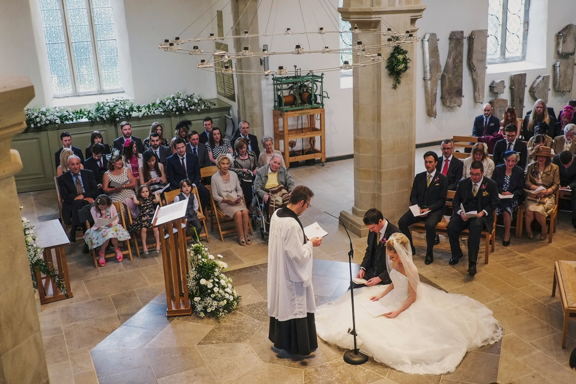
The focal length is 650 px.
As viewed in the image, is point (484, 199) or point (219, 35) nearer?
point (484, 199)

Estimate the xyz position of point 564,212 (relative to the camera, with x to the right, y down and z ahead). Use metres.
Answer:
(4.11, 0.30, 9.44)

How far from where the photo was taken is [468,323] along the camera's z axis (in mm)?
5976

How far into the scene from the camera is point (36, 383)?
2.95 m

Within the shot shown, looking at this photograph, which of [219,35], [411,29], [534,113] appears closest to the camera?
[411,29]

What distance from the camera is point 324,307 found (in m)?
6.46

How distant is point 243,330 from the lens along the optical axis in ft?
21.1

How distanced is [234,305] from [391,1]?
428 cm

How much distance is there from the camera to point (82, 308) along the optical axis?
283 inches

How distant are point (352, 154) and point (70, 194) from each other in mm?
6017

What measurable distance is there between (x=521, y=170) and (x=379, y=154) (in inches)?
73.4

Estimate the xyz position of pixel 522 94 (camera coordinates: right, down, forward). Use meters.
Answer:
(5.05, -2.10, 13.72)

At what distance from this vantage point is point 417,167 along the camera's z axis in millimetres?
11974

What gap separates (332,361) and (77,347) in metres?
2.49

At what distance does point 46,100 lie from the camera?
12.5 metres

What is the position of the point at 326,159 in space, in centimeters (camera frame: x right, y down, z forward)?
(76, -65, 1286)

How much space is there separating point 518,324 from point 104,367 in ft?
13.0

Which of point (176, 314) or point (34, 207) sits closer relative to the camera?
point (176, 314)

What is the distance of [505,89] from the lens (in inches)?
539

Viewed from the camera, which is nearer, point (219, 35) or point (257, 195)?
point (257, 195)

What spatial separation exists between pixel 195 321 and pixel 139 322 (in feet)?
1.92

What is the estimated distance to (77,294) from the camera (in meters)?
7.57

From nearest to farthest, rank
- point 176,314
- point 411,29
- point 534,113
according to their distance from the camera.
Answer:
point 176,314, point 411,29, point 534,113
